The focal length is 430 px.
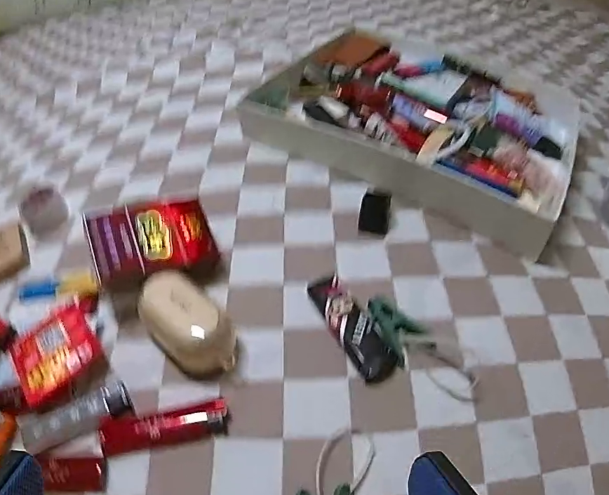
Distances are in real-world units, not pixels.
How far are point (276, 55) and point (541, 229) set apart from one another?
43.5cm

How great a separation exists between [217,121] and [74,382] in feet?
1.063

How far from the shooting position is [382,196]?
34.5 cm

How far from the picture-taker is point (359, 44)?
52.9 centimetres

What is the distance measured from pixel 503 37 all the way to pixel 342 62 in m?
0.402

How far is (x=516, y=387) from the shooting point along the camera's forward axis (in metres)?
0.249

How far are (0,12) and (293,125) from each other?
105.2 cm

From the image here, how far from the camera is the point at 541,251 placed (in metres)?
0.333

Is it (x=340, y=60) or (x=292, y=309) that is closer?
(x=292, y=309)

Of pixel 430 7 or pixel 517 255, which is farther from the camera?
pixel 430 7

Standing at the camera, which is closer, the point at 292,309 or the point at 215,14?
the point at 292,309

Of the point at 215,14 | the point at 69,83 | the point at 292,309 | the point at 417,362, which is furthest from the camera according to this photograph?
the point at 215,14

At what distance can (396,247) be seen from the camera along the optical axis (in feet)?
1.104

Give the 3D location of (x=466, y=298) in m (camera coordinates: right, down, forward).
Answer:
(0.120, 0.032, 0.301)

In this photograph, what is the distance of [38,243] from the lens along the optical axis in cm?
35.3

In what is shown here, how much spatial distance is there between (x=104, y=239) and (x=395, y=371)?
0.695ft

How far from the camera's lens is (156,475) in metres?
0.212

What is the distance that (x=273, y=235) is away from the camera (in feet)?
1.133

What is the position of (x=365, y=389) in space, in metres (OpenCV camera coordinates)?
(0.039, 0.084, 0.252)

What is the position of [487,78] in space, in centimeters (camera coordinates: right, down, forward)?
(23.6, -22.0, 48.9)

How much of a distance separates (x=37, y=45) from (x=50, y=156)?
21.65 inches

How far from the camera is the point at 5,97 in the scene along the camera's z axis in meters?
0.599

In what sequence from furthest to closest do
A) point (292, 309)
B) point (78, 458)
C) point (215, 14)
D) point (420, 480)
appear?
1. point (215, 14)
2. point (292, 309)
3. point (78, 458)
4. point (420, 480)
